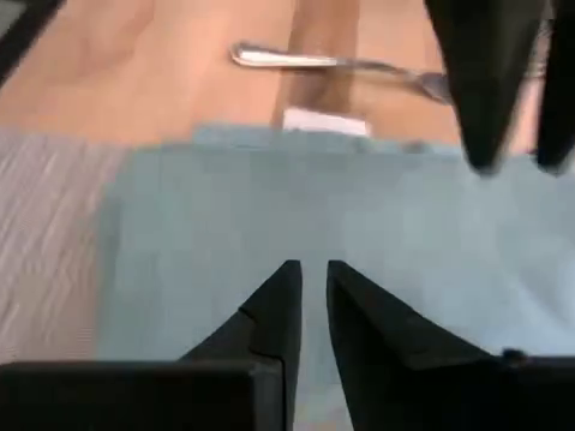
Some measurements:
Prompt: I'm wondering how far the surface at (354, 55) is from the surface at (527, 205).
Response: approximately 13.9 centimetres

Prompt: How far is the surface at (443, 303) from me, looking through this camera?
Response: approximately 17.4 centimetres

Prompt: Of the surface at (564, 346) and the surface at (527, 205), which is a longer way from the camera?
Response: the surface at (527, 205)

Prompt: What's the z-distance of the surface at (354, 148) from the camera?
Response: approximately 21.5 centimetres

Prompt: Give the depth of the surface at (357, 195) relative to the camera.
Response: approximately 19.9 centimetres

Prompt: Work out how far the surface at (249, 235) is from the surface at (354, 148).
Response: approximately 7.9 centimetres

